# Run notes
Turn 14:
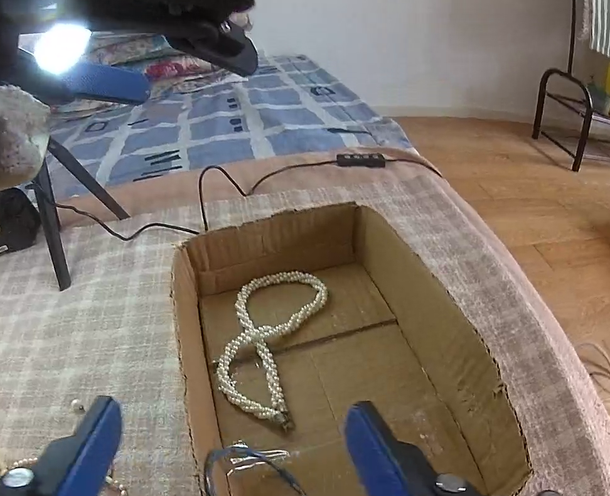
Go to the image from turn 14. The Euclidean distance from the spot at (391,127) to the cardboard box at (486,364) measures 56 centimetres.
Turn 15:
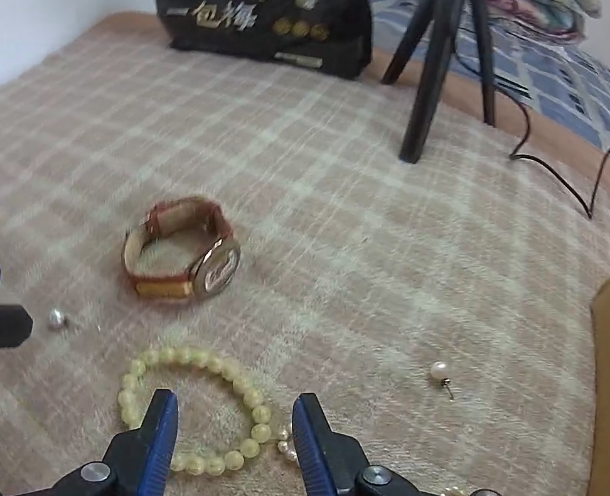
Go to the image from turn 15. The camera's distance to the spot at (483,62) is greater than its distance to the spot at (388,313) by 10 centimetres.
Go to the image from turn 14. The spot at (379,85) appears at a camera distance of 160 centimetres.
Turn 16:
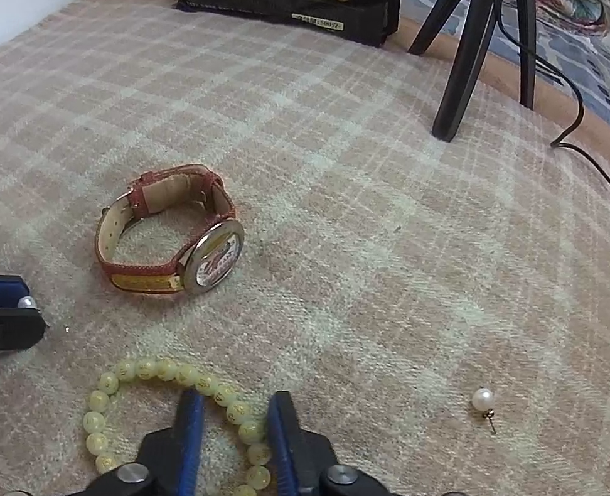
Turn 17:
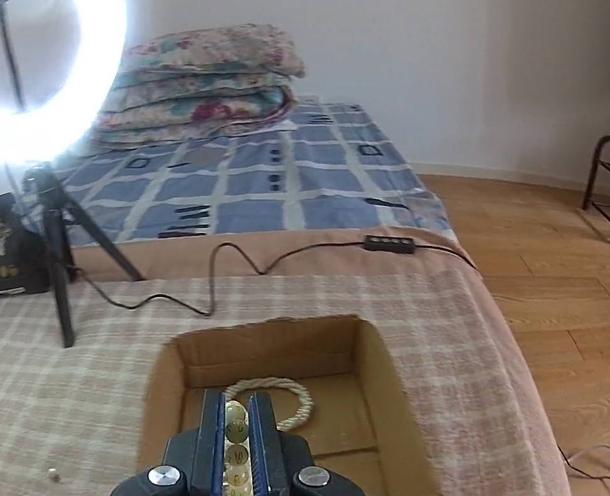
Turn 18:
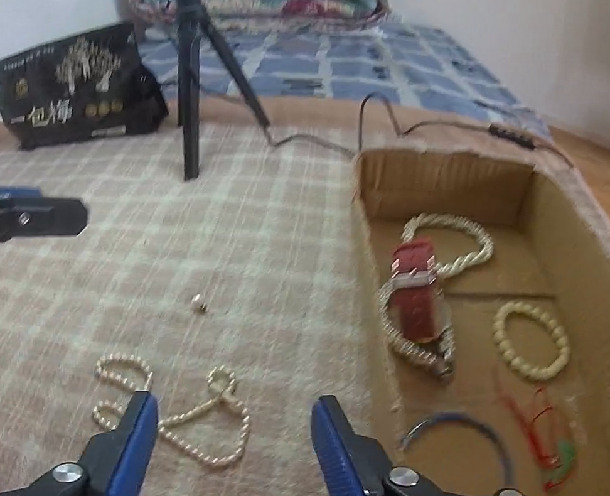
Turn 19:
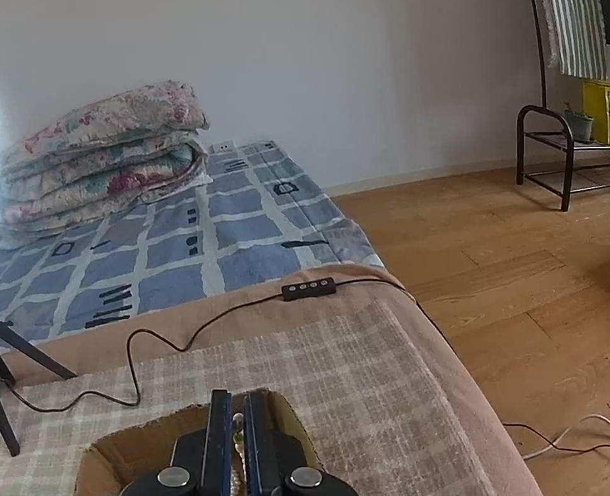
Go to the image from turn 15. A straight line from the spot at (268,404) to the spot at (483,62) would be 32 centimetres long.
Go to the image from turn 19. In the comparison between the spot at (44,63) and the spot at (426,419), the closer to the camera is the spot at (426,419).
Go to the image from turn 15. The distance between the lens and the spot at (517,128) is 34 centimetres.
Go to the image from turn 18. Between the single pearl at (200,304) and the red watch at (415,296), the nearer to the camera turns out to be the red watch.
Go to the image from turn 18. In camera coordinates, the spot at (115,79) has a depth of 39 centimetres.
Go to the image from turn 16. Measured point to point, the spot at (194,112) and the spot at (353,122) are 9 centimetres apart.
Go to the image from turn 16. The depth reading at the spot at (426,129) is 23 centimetres.
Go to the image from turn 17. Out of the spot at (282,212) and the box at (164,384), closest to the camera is the box at (164,384).
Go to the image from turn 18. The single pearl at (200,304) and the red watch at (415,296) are 13 centimetres apart.
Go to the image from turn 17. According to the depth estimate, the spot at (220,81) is 97 centimetres from the camera.
